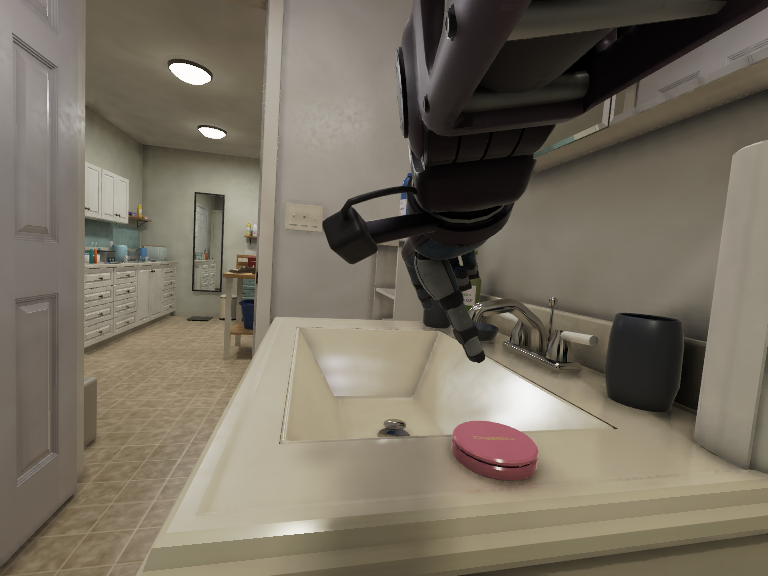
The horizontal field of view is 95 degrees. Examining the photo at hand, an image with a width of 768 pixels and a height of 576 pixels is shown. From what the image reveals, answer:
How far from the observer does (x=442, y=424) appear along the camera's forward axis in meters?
0.614

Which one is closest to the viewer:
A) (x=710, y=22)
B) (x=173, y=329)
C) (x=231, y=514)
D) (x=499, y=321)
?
(x=710, y=22)

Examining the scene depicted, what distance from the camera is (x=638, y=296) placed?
53.0cm

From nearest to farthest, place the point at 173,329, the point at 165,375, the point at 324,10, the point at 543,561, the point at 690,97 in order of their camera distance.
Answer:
the point at 543,561 → the point at 690,97 → the point at 324,10 → the point at 165,375 → the point at 173,329

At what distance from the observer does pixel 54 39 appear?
1220 millimetres

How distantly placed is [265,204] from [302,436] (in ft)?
4.453

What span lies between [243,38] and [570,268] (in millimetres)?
2761

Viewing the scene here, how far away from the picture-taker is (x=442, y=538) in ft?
0.715

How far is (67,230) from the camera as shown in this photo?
1335 mm

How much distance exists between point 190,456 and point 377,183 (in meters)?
1.649

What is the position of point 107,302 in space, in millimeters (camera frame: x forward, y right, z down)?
(3500, -2747, 144)

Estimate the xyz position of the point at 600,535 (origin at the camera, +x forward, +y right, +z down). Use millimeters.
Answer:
(238, 146, 167)

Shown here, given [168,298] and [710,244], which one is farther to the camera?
[168,298]

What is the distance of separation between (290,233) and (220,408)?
1.467 m

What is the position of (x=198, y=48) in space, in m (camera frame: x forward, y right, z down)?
(2.579, -1.358, -1.753)

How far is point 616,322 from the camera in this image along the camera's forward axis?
44.9cm

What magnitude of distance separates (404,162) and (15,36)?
1.357 metres

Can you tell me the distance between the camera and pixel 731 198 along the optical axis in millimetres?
325

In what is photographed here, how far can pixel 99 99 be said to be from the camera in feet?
11.884

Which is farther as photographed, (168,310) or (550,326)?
(168,310)

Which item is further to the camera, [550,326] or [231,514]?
[550,326]

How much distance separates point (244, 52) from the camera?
2.590m

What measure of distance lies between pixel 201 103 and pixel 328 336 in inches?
149.86
